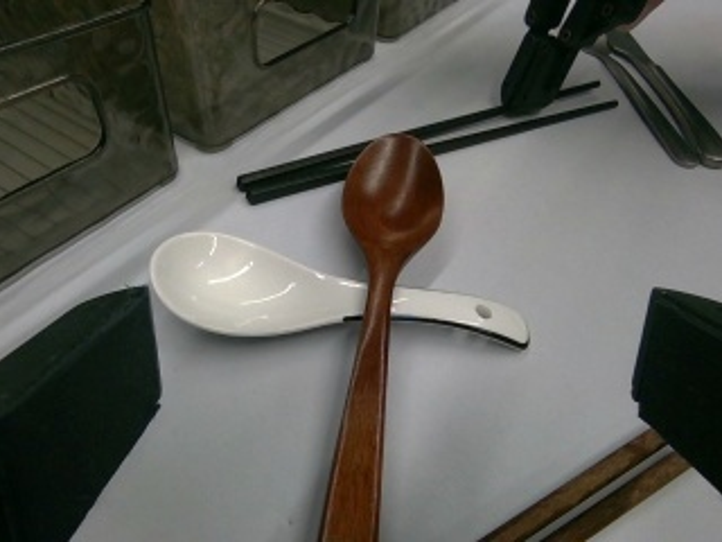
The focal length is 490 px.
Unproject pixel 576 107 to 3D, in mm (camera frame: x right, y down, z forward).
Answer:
(133, -101, 303)

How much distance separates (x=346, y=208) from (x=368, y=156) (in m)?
0.028

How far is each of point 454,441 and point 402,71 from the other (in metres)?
0.243

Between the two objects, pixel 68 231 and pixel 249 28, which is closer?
pixel 68 231

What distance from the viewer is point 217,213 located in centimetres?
21.3

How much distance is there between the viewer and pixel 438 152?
0.841ft

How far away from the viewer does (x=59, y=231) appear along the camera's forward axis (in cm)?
18.5

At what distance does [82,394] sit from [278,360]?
0.342 ft

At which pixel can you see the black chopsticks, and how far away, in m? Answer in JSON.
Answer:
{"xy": [470, 136], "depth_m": 0.264}

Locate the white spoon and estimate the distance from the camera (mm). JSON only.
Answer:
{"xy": [269, 296], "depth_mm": 173}

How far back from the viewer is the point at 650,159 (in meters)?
0.273

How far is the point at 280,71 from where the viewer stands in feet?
0.817

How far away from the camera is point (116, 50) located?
0.553 feet

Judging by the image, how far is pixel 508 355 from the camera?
0.179 meters

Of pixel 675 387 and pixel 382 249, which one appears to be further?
pixel 382 249

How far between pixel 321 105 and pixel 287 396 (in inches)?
7.11

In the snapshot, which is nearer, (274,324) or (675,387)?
(675,387)

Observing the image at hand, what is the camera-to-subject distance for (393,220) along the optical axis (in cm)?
18.9

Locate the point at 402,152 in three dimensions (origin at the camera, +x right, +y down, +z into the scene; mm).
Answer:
(18, -50, 207)
